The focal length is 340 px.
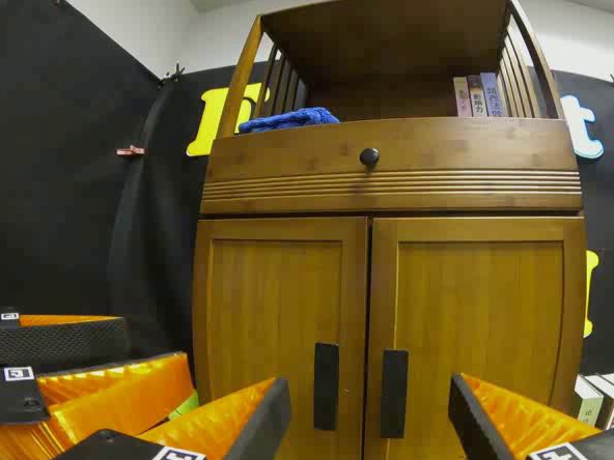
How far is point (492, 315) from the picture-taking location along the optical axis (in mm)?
339

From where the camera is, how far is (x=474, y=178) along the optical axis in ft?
1.234

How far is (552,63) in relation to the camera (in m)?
0.909

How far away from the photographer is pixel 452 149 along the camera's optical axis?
396 mm

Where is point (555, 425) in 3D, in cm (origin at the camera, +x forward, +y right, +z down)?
(6.9, 7.8, 7.6)

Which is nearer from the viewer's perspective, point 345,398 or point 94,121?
point 345,398

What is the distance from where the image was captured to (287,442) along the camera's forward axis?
1.358ft

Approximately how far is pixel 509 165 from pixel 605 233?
0.748 metres

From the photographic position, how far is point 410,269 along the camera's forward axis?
38.8cm

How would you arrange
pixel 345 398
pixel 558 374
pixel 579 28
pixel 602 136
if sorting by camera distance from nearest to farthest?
pixel 558 374
pixel 345 398
pixel 602 136
pixel 579 28

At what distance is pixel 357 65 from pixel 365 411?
3.094ft

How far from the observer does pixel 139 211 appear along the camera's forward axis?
108.4cm

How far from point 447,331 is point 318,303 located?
0.555ft

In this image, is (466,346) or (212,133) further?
(212,133)

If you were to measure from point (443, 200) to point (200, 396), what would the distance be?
0.504m

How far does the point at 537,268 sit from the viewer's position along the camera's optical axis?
1.069 feet

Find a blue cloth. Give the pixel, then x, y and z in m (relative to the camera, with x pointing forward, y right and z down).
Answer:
(288, 119), at (0.555, -0.037, -0.218)

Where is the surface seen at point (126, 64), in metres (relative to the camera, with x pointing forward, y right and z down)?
(1.045, -0.767, -0.735)

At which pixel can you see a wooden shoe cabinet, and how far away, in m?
(390, 181), 0.418 m
